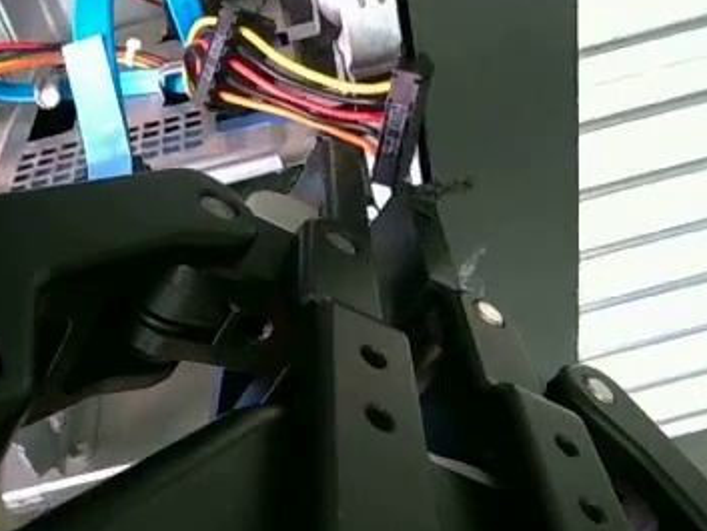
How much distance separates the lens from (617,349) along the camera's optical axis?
483mm

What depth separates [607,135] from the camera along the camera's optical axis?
39.7cm

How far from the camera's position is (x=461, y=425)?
0.112 m

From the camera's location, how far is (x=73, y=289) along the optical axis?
90mm

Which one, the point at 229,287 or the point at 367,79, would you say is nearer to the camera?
the point at 229,287

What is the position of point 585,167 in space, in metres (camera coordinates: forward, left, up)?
(0.407, -0.117, 0.050)

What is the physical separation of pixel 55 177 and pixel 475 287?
4.79 inches

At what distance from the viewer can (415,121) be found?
0.161 m

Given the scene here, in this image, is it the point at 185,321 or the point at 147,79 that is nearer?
the point at 185,321

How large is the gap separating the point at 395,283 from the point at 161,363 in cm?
4.6

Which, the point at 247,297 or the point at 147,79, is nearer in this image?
the point at 247,297

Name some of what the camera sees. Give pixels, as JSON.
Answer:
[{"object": "flat blue cable", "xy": [97, 45]}]

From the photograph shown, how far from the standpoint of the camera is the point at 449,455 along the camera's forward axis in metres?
0.112

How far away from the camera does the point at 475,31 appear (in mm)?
166

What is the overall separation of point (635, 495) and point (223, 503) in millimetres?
64

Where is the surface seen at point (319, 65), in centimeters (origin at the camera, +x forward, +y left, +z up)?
(24.9, 1.1, 6.3)

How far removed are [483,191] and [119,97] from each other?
0.089 m

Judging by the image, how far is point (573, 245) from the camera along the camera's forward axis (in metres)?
0.204
